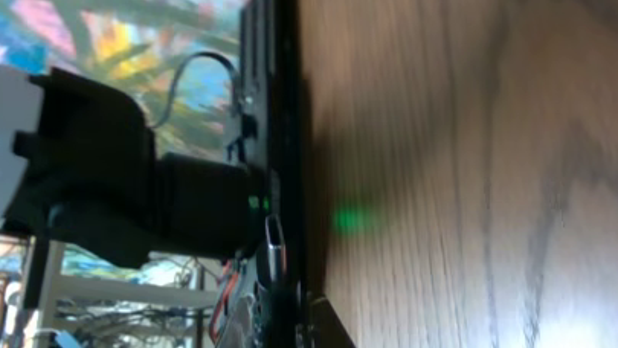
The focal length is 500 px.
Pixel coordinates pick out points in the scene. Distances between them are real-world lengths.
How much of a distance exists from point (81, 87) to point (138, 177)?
0.187 feet

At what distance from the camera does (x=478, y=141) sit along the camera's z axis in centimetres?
21.9

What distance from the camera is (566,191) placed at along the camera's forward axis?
18.2 cm

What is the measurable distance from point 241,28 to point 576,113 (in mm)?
301

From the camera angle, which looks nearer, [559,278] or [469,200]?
[559,278]

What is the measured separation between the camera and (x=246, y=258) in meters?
0.310

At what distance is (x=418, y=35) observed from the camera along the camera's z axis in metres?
0.263

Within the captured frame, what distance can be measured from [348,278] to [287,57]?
17.3 cm

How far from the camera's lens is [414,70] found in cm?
26.0

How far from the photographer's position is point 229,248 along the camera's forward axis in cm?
30.2

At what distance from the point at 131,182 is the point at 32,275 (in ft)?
3.827

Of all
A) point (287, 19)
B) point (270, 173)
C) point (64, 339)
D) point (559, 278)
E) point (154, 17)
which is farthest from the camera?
point (64, 339)

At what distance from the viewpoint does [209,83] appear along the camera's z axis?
3.906 ft

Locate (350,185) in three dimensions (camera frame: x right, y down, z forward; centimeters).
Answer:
(2.3, 0.6, 28.9)

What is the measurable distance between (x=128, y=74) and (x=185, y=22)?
9.77 inches

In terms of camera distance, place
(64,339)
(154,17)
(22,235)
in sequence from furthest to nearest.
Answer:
(64,339), (154,17), (22,235)

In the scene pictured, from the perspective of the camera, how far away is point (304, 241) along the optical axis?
315 millimetres

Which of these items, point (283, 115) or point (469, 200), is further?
point (283, 115)

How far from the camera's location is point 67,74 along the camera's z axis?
0.825 ft

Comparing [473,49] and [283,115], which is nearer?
[473,49]

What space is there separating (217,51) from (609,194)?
99.7cm

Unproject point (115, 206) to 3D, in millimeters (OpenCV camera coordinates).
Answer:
(-101, 17, 250)

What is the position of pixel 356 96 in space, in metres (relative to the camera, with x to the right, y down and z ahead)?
(0.028, -0.046, 0.299)
